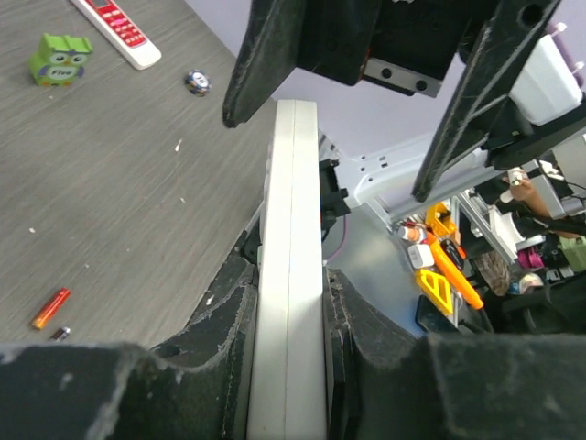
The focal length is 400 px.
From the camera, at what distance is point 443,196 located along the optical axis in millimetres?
870

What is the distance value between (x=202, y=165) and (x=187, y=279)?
183 millimetres

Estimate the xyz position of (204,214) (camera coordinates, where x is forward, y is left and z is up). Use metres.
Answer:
(0.564, 0.125, 0.007)

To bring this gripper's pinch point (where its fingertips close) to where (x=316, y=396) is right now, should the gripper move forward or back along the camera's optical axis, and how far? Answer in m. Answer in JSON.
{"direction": "back", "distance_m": 0.055}

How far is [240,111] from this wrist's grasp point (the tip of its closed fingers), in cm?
7.2

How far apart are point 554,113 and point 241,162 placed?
0.443 m

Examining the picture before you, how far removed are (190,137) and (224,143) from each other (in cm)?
6.4

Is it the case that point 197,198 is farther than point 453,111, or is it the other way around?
point 197,198

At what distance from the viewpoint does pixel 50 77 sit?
0.465 metres

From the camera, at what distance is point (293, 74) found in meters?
0.800

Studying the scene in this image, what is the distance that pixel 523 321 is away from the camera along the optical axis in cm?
245.8

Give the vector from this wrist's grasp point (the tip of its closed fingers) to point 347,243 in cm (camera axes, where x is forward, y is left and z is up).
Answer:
(63.1, -10.7, -2.7)

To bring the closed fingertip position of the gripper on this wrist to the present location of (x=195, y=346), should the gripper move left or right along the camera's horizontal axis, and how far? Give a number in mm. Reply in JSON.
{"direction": "left", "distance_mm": 19}

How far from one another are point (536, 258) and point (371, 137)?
130.39 inches

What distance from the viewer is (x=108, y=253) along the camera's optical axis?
44.6cm

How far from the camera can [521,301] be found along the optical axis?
2469 millimetres

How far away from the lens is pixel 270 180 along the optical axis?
14.7cm

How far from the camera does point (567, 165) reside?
83.4 centimetres

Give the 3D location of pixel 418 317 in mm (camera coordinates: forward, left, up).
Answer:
(827, -267, -206)

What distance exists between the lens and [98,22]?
0.554m

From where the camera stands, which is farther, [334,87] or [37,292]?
[334,87]

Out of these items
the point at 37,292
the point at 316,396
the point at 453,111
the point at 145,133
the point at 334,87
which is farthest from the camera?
the point at 334,87

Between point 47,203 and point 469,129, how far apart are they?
1.369ft

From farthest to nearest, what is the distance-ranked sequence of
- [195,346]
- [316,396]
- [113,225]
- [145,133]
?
[145,133]
[113,225]
[316,396]
[195,346]

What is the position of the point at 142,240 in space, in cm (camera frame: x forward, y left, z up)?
(48.2, 18.2, -2.5)

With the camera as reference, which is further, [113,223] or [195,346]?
[113,223]
